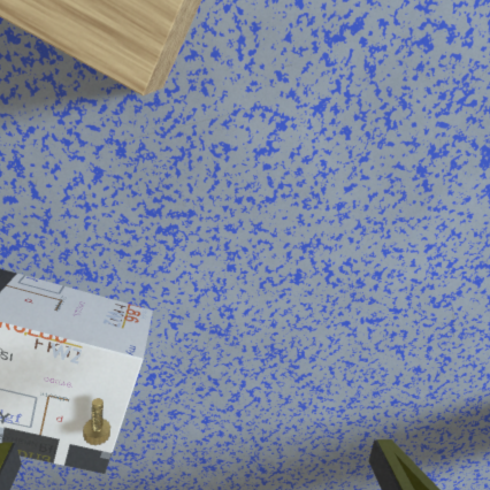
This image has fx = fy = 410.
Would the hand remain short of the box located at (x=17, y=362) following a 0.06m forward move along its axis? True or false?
true
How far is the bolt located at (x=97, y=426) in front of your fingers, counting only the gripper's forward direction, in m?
About 0.076m.
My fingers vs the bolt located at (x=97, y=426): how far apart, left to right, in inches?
2.1in left, approximately.
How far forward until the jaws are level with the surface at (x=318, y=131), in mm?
That'd be 132mm.
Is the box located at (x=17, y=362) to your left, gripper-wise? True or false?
true
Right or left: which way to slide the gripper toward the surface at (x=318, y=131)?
That's right.
